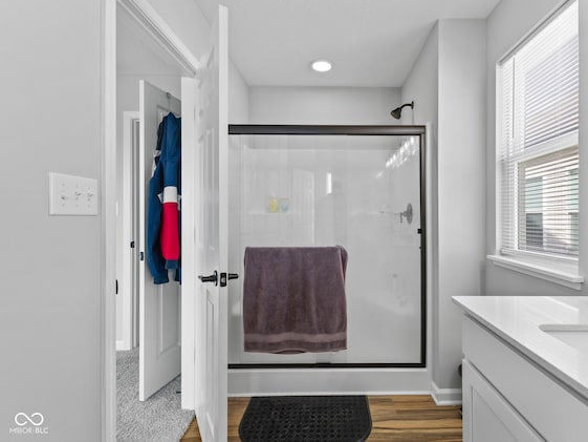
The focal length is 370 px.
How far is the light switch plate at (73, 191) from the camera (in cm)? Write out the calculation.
Edges: (48, 195), (98, 195)
Real size ≈ 14.2 cm
Size in the image = 98 - 48 = 50 px
Depth = focal length · real size / size in the image = 370 · 14.2 / 50 = 105.1 cm
